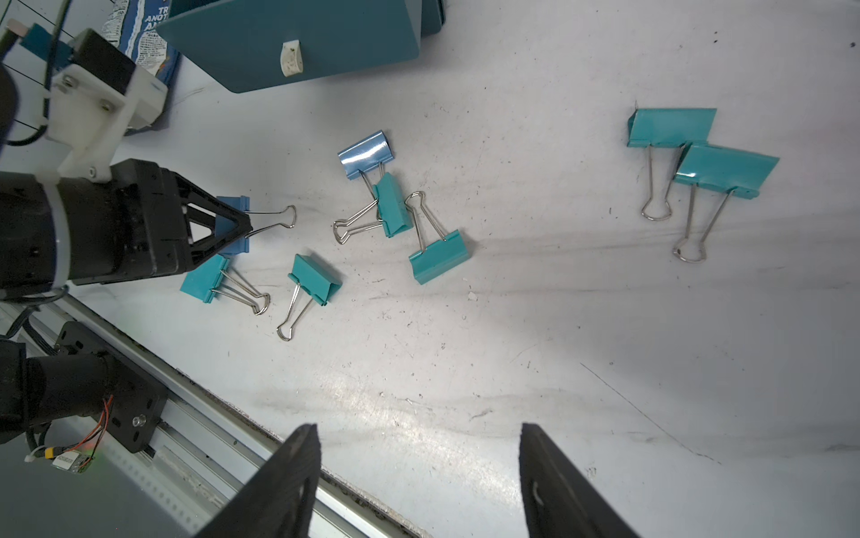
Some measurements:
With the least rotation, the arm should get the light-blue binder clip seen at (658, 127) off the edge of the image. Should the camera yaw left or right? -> left
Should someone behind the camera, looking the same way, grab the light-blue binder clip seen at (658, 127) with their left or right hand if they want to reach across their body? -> left
